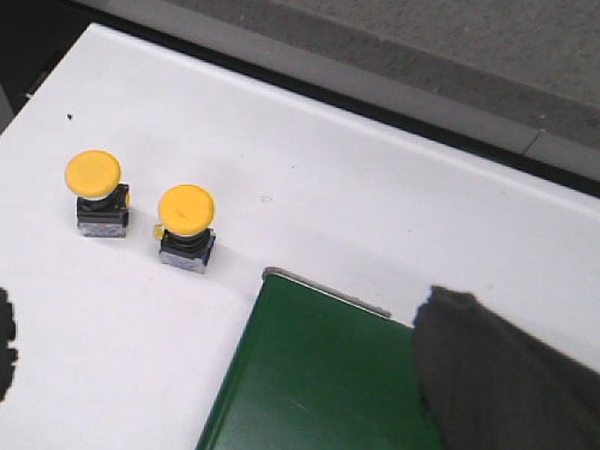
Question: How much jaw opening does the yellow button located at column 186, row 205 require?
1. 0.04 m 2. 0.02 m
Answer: 1. 0.04 m

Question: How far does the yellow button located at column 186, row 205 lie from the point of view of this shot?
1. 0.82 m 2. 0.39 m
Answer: 2. 0.39 m

